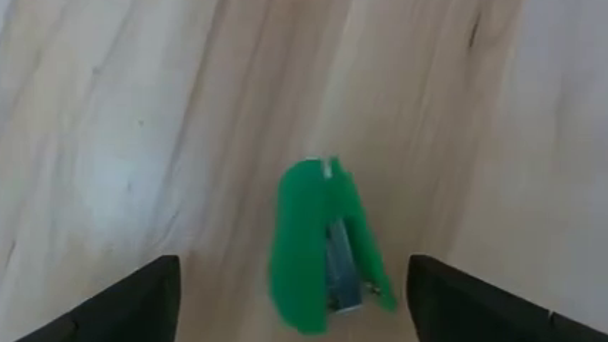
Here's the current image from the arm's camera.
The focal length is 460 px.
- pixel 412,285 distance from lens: 107 mm
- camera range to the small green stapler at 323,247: 103 mm
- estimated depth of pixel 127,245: 114 mm
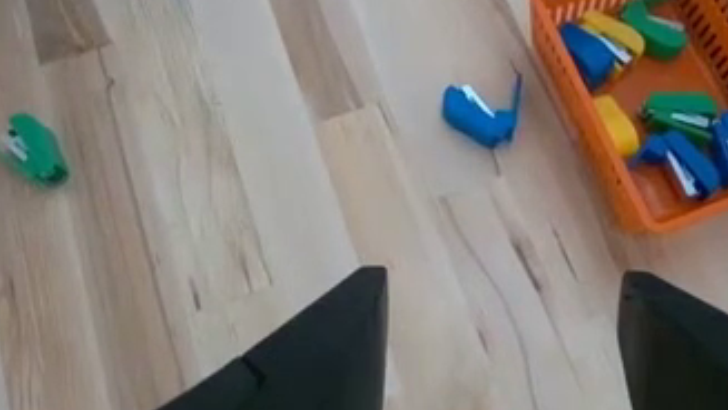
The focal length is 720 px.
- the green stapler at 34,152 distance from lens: 381 mm
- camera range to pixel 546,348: 352 mm
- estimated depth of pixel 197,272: 373 mm
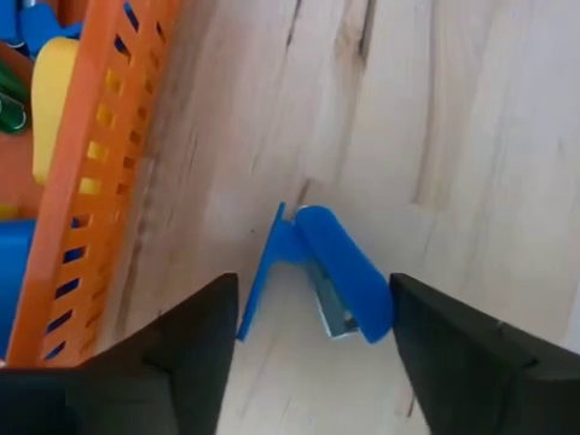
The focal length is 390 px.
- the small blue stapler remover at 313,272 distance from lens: 112 mm
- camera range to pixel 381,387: 117 mm
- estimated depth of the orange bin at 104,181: 86 mm
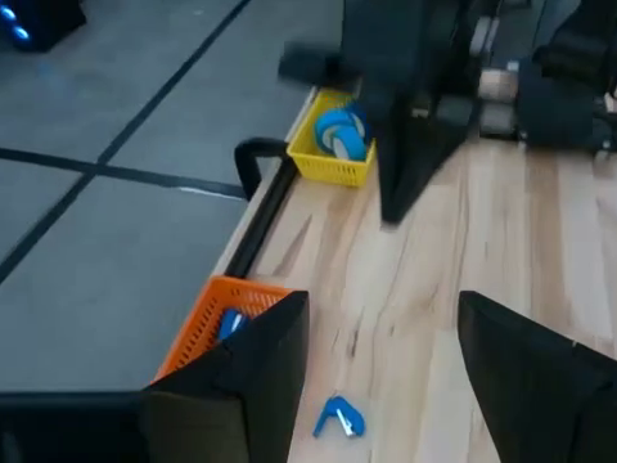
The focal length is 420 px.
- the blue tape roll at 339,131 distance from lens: 565 mm
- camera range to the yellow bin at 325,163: 551 mm
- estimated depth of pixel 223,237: 1690 mm
